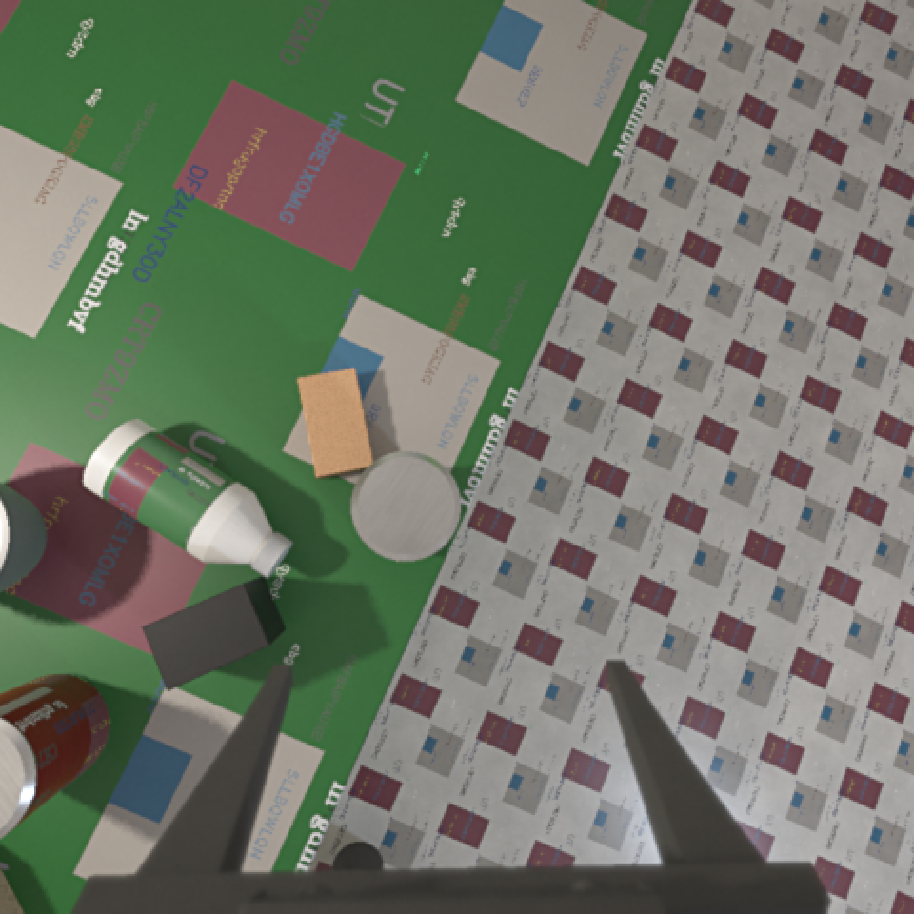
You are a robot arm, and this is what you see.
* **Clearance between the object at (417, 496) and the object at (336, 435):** 0.6 centimetres
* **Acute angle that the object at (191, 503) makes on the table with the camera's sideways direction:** 33°
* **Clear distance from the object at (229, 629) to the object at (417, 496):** 8.0 centimetres
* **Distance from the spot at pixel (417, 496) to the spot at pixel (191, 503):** 16.1 centimetres
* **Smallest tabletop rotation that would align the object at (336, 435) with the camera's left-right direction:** 78°
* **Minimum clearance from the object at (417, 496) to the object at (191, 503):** 4.9 centimetres
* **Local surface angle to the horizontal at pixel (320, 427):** 0°
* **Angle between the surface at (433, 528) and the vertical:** 89°
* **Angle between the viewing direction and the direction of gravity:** 9°
